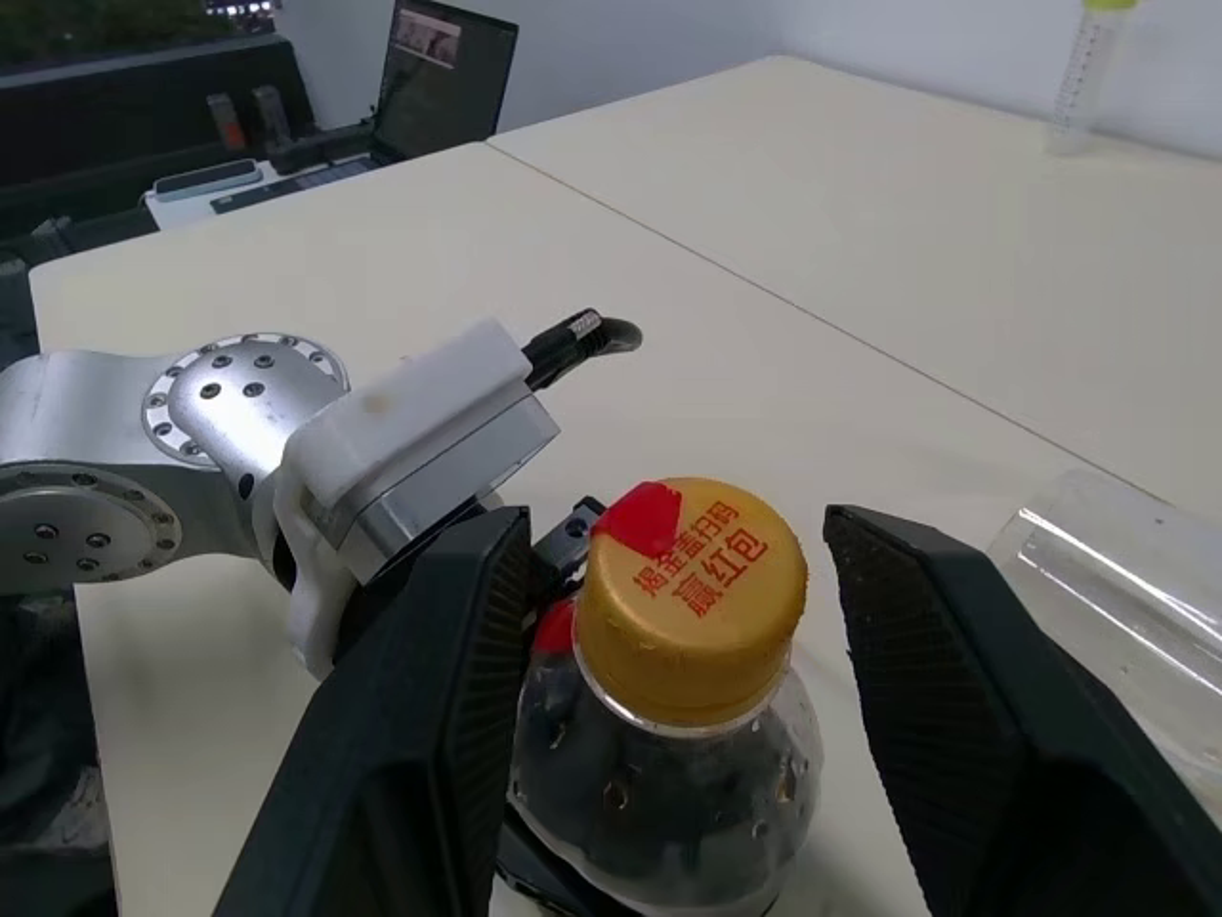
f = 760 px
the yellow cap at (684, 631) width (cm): 2.6
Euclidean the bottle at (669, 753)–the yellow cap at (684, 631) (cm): 3.0
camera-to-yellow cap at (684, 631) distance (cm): 8.9
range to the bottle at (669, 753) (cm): 10.9
